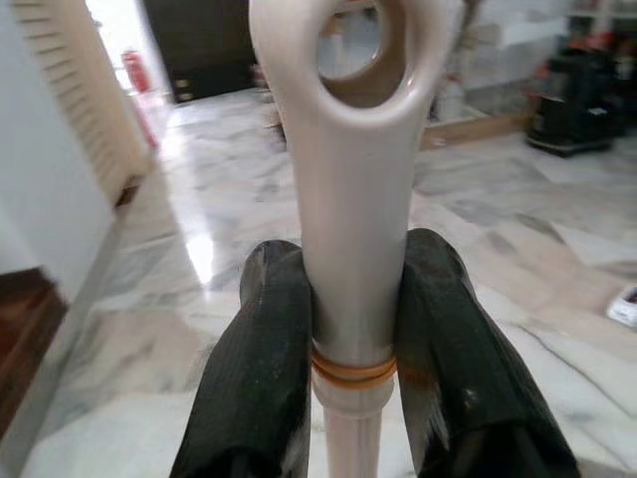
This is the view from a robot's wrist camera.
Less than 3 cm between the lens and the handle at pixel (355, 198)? no
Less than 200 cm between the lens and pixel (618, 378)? yes
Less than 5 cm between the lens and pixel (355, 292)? no
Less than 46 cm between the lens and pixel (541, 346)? no
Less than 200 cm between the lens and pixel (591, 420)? yes
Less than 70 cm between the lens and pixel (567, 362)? no
